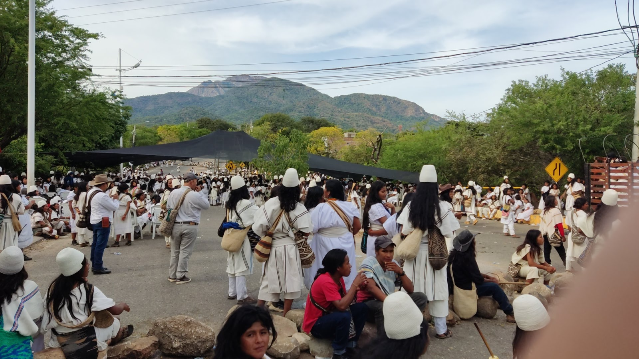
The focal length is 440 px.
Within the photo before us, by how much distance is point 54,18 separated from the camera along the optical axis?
18.6 meters

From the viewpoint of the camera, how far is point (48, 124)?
19.5m

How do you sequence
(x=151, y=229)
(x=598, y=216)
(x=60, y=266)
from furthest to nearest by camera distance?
(x=151, y=229), (x=598, y=216), (x=60, y=266)

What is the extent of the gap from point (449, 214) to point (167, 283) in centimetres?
476

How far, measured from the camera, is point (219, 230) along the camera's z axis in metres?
6.43

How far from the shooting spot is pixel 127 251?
392 inches

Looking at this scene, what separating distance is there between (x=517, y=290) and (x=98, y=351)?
5.90m

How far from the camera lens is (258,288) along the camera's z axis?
23.5 feet

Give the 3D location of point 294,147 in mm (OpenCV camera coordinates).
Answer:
(-1284, -1627, 22359)

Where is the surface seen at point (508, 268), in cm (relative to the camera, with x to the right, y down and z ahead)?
(311, 147, 727)

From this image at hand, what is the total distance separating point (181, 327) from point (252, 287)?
9.11ft

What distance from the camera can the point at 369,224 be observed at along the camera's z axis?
21.8 ft

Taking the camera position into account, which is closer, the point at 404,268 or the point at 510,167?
the point at 404,268

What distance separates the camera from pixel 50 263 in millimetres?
8586

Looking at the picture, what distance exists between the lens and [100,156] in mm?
20609

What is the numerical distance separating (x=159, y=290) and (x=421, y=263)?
13.5 feet

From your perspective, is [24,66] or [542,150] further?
[542,150]

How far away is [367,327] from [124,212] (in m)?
7.33

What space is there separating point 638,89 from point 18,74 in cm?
2299

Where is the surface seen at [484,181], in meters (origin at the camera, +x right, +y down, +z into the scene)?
(10.09, 0.11, 27.06)

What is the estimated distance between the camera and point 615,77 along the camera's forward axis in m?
22.2

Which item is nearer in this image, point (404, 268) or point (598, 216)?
point (404, 268)

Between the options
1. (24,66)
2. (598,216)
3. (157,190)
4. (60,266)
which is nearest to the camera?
(60,266)
